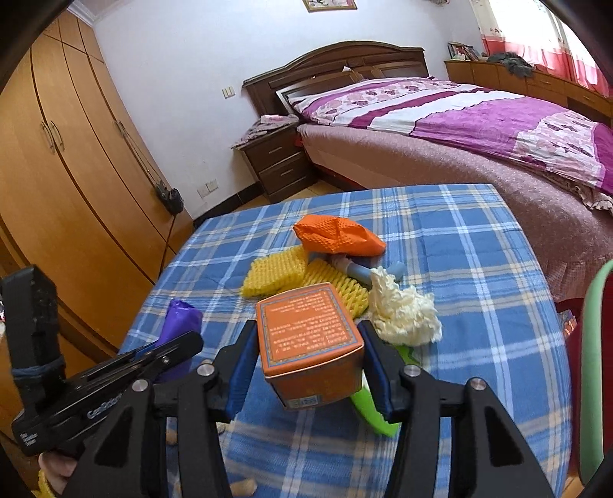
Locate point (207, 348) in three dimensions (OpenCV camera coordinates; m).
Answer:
(-0.111, 0.091, 0.233)

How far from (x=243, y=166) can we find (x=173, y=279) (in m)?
1.697

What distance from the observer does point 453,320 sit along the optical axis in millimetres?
165

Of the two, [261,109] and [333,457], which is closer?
[333,457]

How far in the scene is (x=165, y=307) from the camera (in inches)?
12.49

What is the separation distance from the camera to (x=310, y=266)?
24.7 cm

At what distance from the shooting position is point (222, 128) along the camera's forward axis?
1.554 metres

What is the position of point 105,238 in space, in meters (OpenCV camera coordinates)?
(-0.691, -0.095, 0.580)

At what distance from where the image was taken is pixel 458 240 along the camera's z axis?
0.220m

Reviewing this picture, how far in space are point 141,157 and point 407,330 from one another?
69.01 inches

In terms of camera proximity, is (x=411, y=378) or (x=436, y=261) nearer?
(x=411, y=378)

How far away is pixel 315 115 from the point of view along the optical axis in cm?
139.5

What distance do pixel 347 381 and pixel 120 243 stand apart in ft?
3.018

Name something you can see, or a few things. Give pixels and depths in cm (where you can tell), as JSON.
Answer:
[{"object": "wooden wardrobe", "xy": [58, 172]}, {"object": "orange box", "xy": [308, 337], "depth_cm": 9.6}, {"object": "crumpled cream tissue", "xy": [402, 312], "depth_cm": 14.8}]

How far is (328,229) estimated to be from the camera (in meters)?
0.221

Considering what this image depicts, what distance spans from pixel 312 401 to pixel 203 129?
1988mm

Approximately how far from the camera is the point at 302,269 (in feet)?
0.746

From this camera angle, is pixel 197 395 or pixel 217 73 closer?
pixel 197 395
